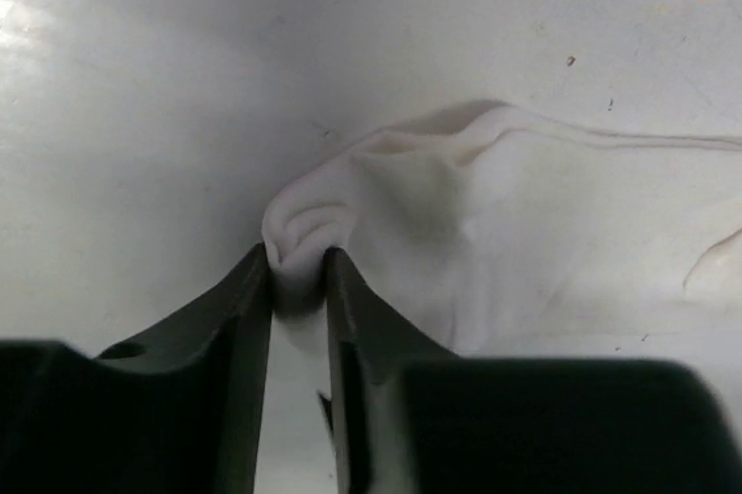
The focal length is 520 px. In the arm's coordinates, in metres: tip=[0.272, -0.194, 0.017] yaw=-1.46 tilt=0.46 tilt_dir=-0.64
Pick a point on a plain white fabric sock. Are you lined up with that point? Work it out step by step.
Plain white fabric sock: pixel (517, 232)
Going straight down, the gripper lands at: (300, 258)
Error right in the image: about 0.082 m
Error up in the image: about -0.013 m (as if seen from straight overhead; perspective puts the point's pixel above the landing spot)
Image right, in the arm's axes = (cos(yaw), sin(yaw)) = (cos(-1.46), sin(-1.46)) = (0.111, -0.994)
Image up, in the arm's axes = (-sin(yaw), cos(yaw)) = (0.994, 0.111)
Move = error right * image right + error up * image up = 0.082 * (0.111, -0.994) + (-0.013) * (0.994, 0.111) = (-0.004, -0.083) m
New position = tip + move = (0.272, -0.194) + (-0.004, -0.083) = (0.268, -0.277) m
Distance to move = sqrt((-0.004)^2 + (-0.083)^2) = 0.083 m
Lined up (within 0.02 m)? 0.083 >= 0.02, so no
